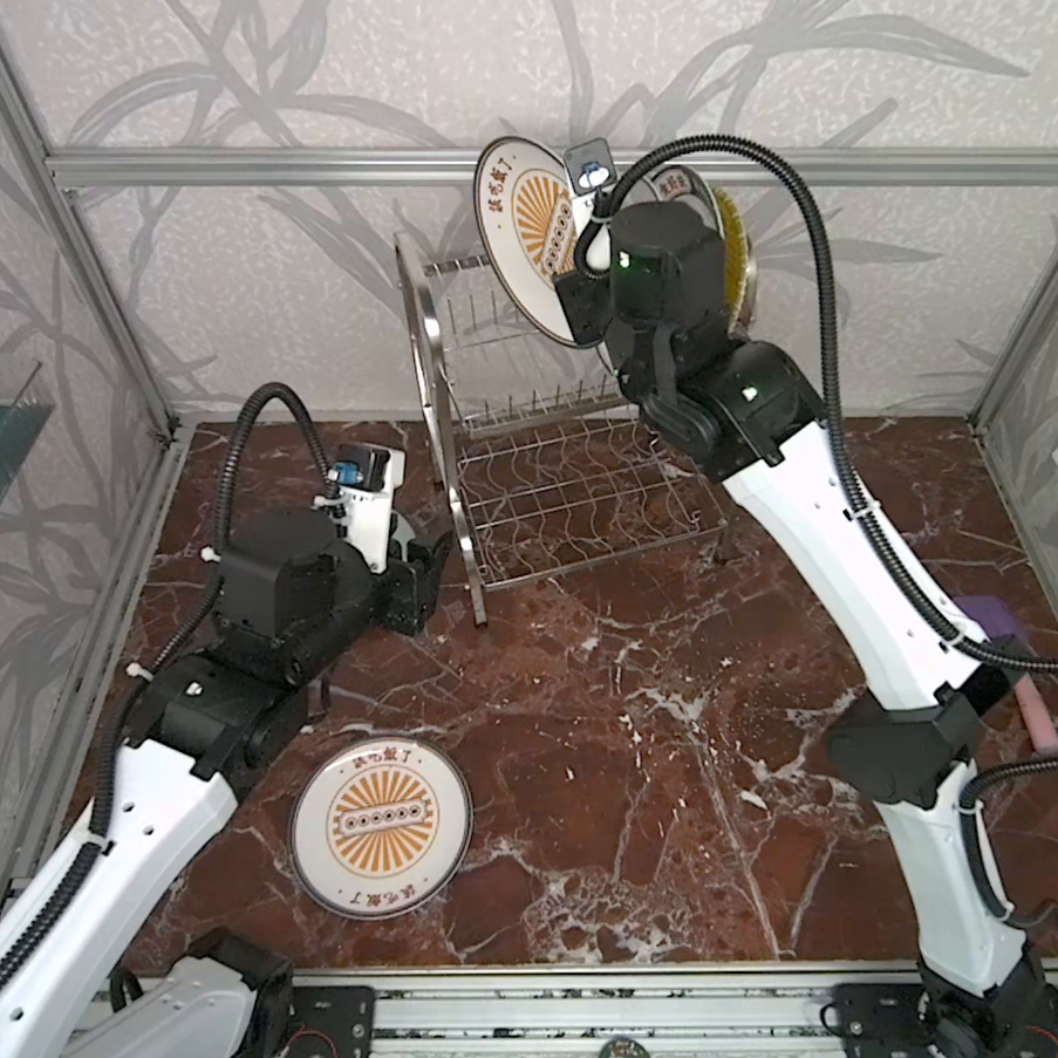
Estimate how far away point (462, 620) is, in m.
1.03
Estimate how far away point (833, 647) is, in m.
1.01
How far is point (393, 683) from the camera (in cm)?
97.7
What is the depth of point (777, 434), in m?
0.52
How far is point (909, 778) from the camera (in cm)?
54.0
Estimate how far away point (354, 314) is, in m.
1.16
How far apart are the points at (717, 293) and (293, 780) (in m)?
0.67
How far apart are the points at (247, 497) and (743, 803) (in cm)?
72.8
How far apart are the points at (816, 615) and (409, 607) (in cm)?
58.3
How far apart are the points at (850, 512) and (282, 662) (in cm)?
36.0
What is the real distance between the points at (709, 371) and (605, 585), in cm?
54.7
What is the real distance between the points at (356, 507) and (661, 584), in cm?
53.0
